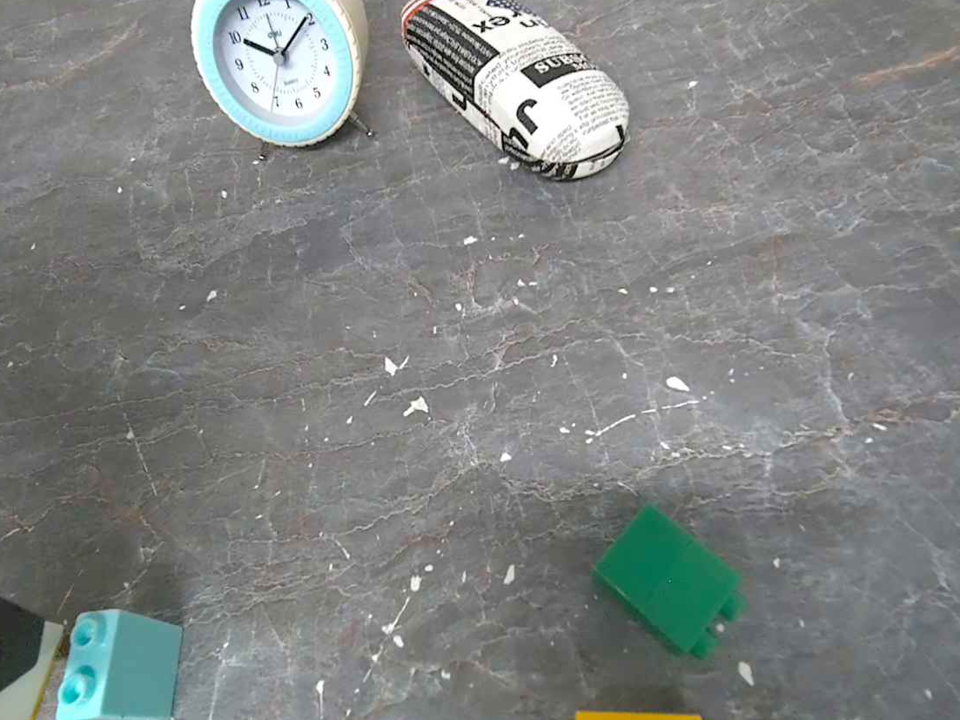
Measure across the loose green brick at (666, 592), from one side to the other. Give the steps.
Real size ~ 3.3 cm
Edge pixels: (642, 621), (705, 546)
Apparent size = sqrt((705 - 642)**2 + (621 - 546)**2) = 98 px
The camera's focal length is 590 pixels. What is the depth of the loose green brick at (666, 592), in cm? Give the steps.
Depth = focal length * real size / apparent size = 590 * 3.3 / 98 = 19.9 cm
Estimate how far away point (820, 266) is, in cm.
25.9
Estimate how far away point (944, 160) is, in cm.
27.2
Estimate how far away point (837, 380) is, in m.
0.235
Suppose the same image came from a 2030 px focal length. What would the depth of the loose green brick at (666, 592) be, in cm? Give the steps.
Depth = focal length * real size / apparent size = 2030 * 3.3 / 98 = 68.4 cm
